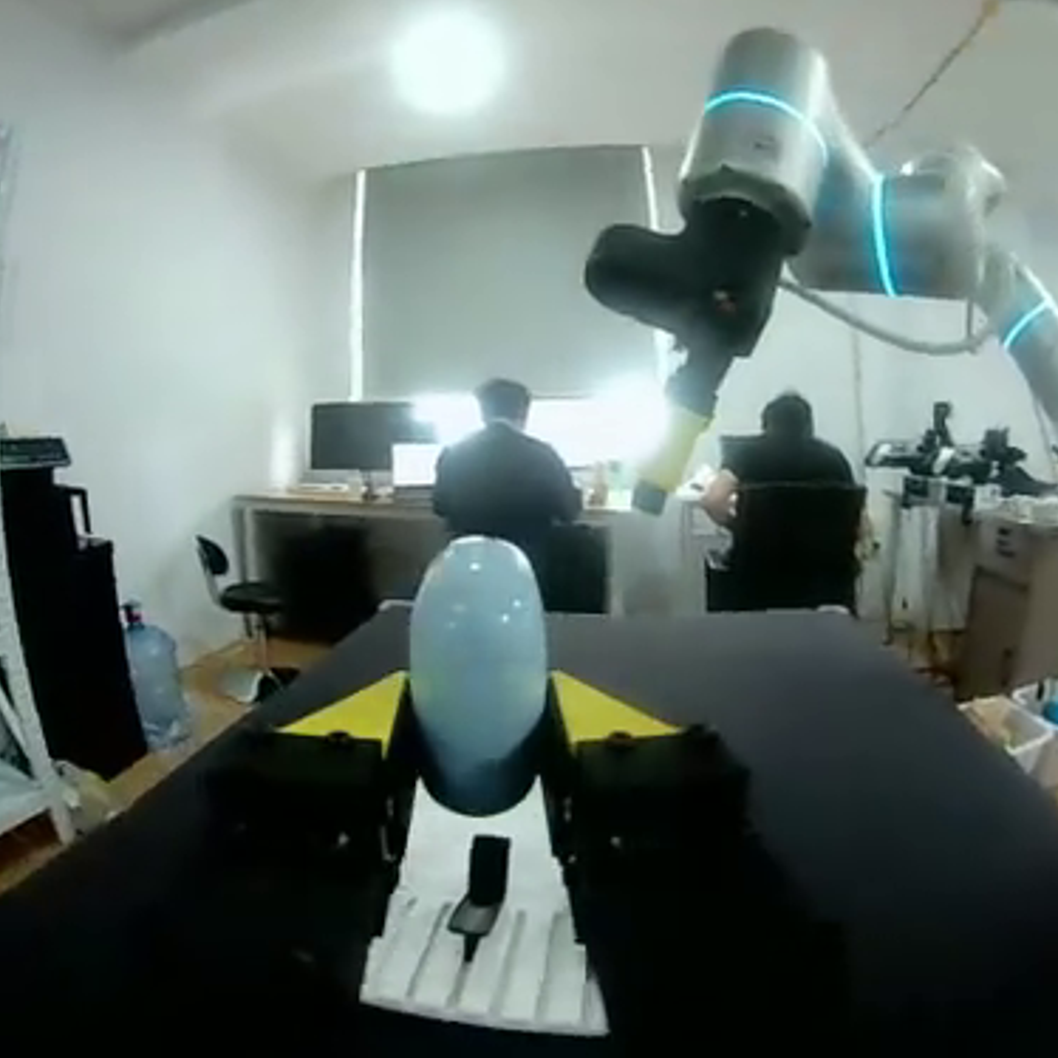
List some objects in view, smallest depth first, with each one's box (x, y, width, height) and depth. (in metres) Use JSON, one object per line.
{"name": "black cabinet", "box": [0, 464, 147, 314], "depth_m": 1.300}
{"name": "black office chair", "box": [707, 484, 159, 127], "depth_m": 1.429}
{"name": "black office chair", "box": [195, 535, 102, 169], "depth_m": 2.008}
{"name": "black computer monitor", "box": [308, 402, 122, 70], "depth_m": 2.783}

